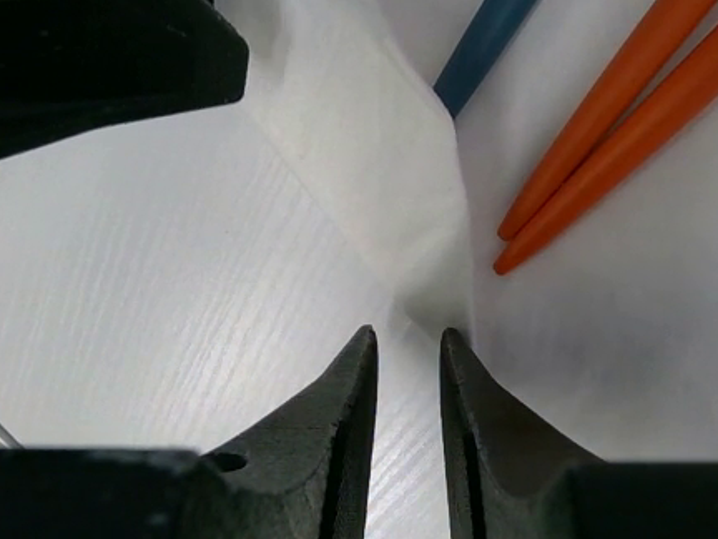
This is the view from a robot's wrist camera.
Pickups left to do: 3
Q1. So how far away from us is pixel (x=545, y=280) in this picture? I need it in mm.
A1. 134mm

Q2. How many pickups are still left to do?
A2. 3 pickups

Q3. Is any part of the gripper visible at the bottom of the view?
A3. Yes, two dark gripper fingers reach up from the bottom edge.

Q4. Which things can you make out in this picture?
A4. I can see two orange tapered sticks, a blue stick-like object, a white sheet-like material, a black object at the upper left and dark gripper fingers, over a pale surface.

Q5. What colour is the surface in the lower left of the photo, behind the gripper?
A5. Pale grey or white

